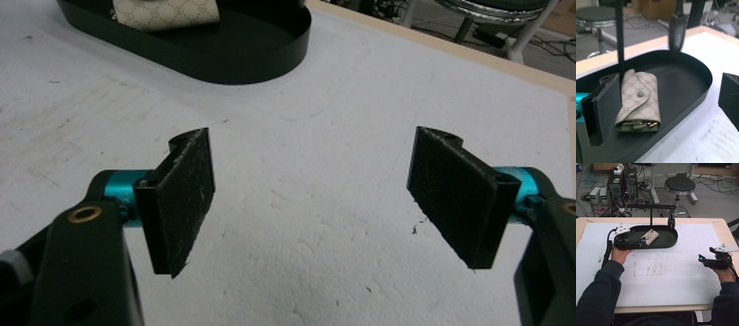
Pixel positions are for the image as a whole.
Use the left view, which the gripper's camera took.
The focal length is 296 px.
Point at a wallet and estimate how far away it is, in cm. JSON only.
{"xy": [166, 14], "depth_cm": 30.2}
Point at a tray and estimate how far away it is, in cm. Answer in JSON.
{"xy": [258, 54], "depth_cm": 25.0}
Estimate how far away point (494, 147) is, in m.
0.239
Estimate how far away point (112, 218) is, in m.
0.066
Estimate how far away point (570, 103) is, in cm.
28.6
